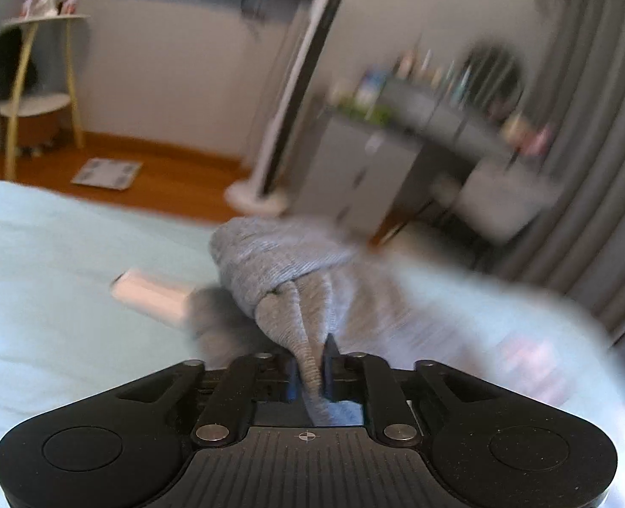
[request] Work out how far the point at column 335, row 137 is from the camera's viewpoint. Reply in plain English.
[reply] Relative to the camera, the point at column 335, row 137 sits at a depth of 1.144 m.
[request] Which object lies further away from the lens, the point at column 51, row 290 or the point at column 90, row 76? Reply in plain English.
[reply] From the camera's viewpoint, the farther of the point at column 51, row 290 and the point at column 90, row 76 is the point at column 90, row 76.
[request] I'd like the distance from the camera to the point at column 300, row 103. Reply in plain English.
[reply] The z-distance from the camera to the point at column 300, row 103 is 1.202 m.
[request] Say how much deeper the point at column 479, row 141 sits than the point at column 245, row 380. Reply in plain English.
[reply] Behind the point at column 245, row 380, at a greater camera distance, sits the point at column 479, row 141, by 1.145 m.
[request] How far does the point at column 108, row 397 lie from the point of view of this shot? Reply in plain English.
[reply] The distance from the camera to the point at column 108, row 397 is 0.063 m.
